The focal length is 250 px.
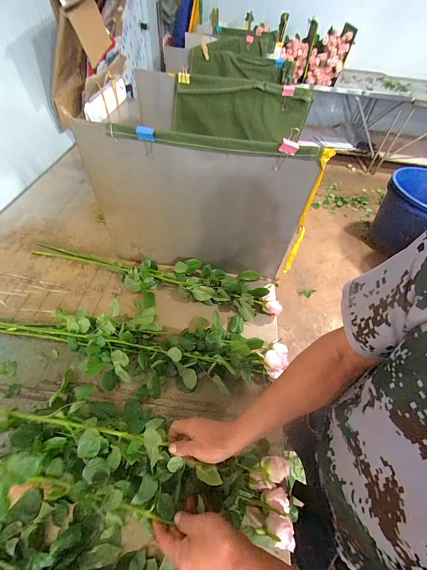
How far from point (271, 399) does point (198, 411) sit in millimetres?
212

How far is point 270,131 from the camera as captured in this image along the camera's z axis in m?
0.819

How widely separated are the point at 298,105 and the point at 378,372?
30.71 inches

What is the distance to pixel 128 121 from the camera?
1.656 meters

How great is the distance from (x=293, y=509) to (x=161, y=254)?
2.155 ft

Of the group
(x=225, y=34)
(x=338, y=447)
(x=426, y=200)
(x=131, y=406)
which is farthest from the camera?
(x=426, y=200)

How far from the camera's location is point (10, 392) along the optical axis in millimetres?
524

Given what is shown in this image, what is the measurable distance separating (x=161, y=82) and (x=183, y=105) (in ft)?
0.271

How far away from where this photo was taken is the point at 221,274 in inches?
29.84

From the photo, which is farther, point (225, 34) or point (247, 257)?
point (225, 34)

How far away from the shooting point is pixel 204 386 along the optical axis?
567mm

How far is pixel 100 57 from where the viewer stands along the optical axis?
1.308 meters

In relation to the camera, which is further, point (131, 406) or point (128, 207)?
point (128, 207)

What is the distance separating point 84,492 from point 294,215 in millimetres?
679

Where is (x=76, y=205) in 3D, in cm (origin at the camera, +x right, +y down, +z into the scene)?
(-53.2, -31.0, 95.2)

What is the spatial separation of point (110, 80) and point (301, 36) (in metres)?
1.547

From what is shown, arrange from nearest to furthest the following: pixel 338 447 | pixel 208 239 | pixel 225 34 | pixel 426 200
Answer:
1. pixel 338 447
2. pixel 208 239
3. pixel 225 34
4. pixel 426 200

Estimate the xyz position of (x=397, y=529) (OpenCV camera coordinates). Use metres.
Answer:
(0.178, 0.236, 0.237)

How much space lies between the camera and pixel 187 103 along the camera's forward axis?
76.0cm

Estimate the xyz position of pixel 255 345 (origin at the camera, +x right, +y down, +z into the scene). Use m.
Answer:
(0.106, 0.151, 0.619)

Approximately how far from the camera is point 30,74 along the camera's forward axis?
42.20 inches

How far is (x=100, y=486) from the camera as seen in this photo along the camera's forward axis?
0.404 meters
